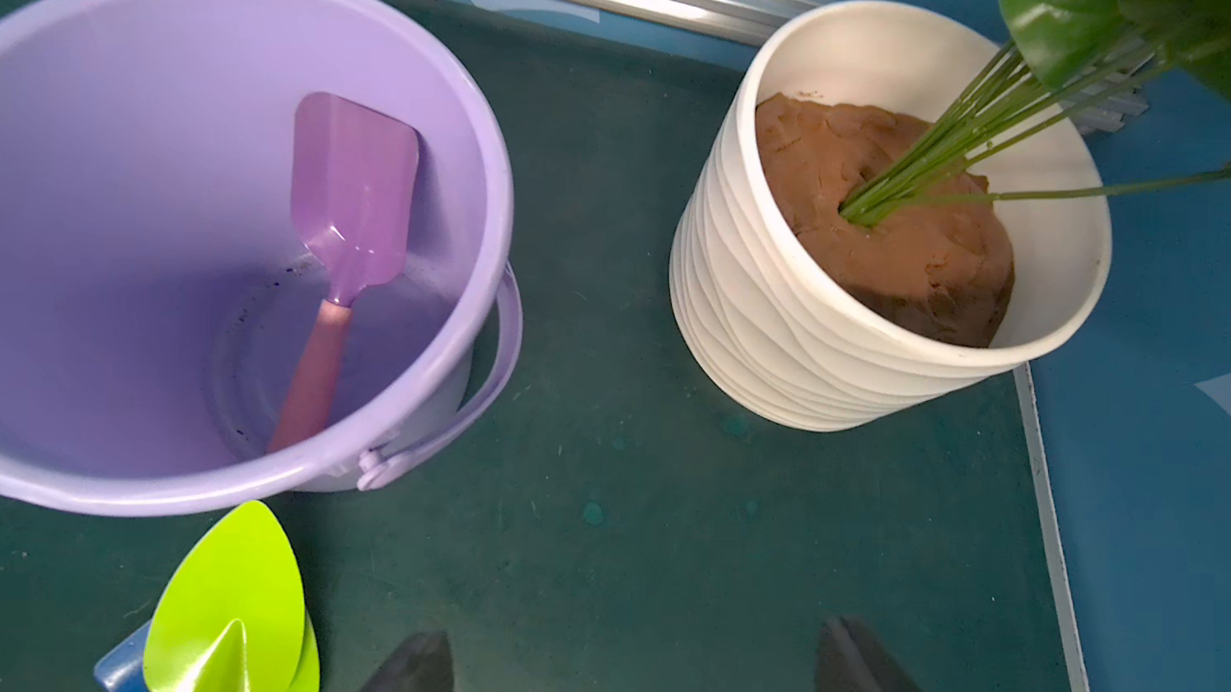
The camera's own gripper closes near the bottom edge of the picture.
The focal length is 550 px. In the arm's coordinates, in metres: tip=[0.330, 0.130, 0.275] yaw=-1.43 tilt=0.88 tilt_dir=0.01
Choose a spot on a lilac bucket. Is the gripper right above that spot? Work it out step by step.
Lilac bucket: at (33, 231)
Going straight down, the gripper lands at: (549, 630)
Error right in the image ~ -0.230 m
Error up in the image ~ 0.143 m
Image right, in the arm's axes = (cos(yaw), sin(yaw)) = (cos(-1.43), sin(-1.43)) = (0.140, -0.990)
Image up, in the arm's axes = (-sin(yaw), cos(yaw)) = (0.990, 0.140)
Move = error right * image right + error up * image up = -0.230 * (0.140, -0.990) + 0.143 * (0.990, 0.140) = (0.109, 0.248) m
New position = tip + move = (0.330, 0.130) + (0.109, 0.248) = (0.439, 0.378) m
Length of the move = sqrt(0.109**2 + 0.248**2) = 0.271 m
Lined up (within 0.02 m)? 0.271 >= 0.02, so no
